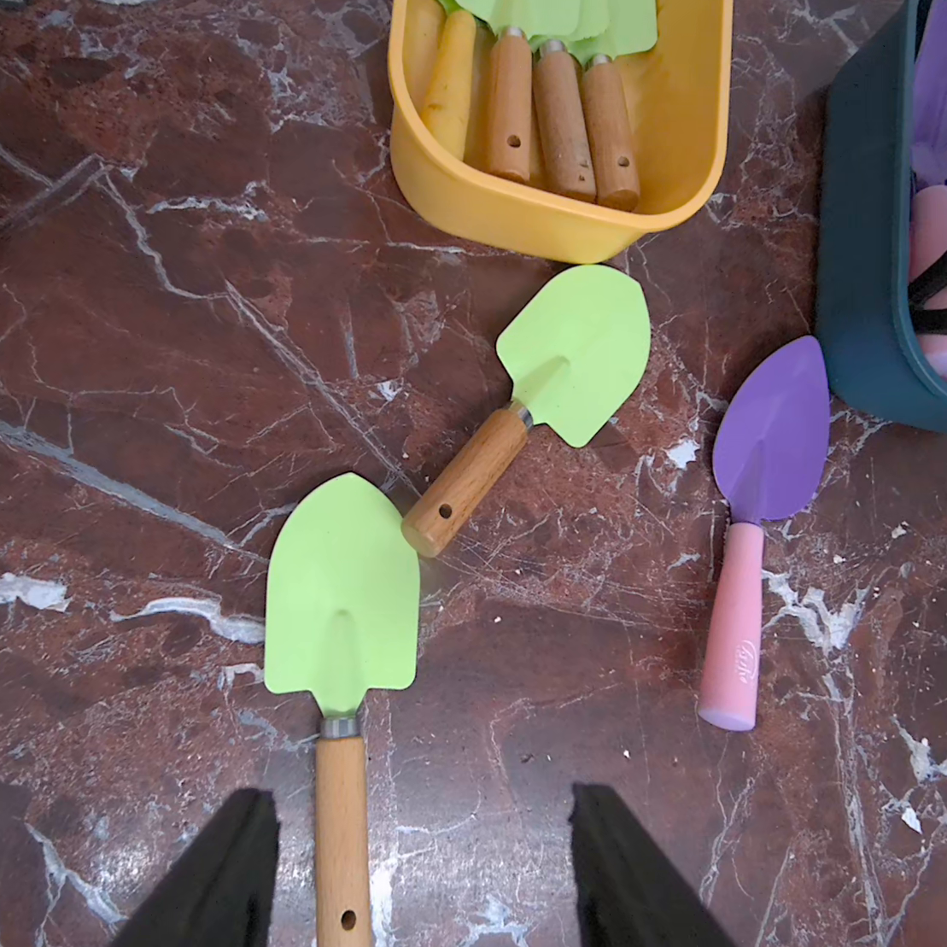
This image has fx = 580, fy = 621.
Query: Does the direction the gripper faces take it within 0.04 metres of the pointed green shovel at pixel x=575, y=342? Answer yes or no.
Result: no
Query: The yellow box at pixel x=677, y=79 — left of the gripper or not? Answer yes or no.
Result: no
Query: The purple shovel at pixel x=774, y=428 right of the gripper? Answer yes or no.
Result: yes
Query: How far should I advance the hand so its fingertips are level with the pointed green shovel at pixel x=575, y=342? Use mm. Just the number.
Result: 255
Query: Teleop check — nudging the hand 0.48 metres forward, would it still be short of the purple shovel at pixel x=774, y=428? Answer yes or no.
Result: no
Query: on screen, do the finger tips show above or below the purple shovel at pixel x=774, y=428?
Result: below
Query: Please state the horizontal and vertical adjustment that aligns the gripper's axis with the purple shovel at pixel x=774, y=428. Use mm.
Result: 207 right, 32 down
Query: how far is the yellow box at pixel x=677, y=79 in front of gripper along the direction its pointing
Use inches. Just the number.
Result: 12.0
